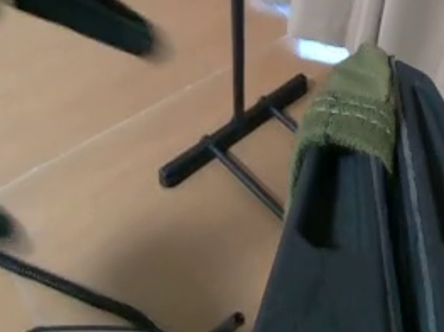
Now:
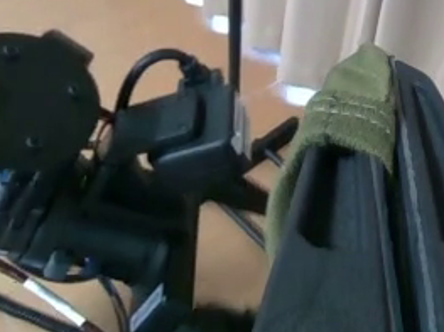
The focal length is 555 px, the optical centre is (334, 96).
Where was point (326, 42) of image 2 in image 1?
out of view
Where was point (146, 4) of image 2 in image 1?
out of view
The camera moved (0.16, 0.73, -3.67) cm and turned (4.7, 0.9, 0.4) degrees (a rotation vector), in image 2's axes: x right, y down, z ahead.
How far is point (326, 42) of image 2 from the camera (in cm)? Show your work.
In image 1: out of view, so can't triangulate
Depth by eye ~ 113.9 cm
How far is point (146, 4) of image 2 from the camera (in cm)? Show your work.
In image 1: out of view, so can't triangulate
Depth by eye ~ 157.0 cm
